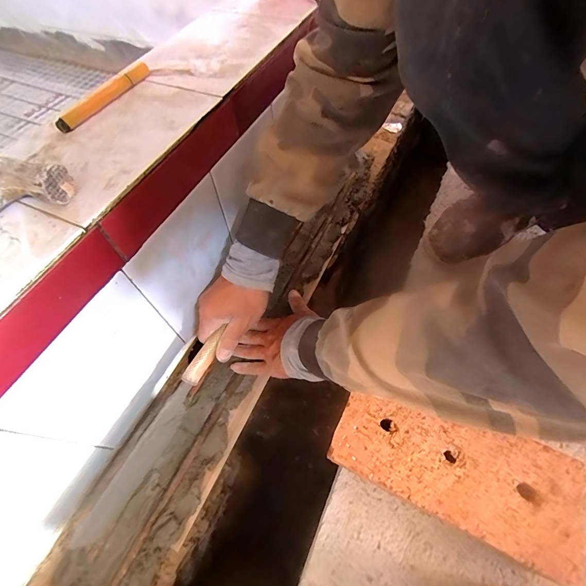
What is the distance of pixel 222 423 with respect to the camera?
18.00 inches

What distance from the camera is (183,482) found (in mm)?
418

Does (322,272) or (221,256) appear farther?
(322,272)

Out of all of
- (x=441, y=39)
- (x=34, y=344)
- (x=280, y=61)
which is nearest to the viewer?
(x=441, y=39)

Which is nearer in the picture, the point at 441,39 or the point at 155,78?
the point at 441,39

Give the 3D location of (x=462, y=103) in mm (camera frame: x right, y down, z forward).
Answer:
(123, -138, 230)

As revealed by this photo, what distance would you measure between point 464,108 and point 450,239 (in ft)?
0.938

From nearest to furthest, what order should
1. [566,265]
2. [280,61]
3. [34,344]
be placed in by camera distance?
[566,265], [34,344], [280,61]

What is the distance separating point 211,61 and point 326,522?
1.797 ft

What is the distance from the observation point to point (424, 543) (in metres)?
0.332

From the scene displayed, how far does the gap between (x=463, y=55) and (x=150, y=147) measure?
0.843 feet

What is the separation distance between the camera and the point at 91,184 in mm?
269

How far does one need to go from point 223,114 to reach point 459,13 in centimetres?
23.8

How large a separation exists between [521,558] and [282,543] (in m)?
0.584

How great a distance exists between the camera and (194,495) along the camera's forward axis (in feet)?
1.355

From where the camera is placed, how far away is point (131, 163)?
27.8 centimetres

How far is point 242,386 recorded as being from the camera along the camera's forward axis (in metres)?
0.481

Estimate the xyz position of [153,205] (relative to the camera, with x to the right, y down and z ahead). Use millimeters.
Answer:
(-133, -83, 299)

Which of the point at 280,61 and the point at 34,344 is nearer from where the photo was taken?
the point at 34,344

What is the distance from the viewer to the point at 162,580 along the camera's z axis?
39.8cm

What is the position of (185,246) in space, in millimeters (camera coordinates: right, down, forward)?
(-125, -54, 367)

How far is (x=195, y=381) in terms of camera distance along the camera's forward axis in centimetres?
38.6

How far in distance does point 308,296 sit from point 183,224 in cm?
28.9
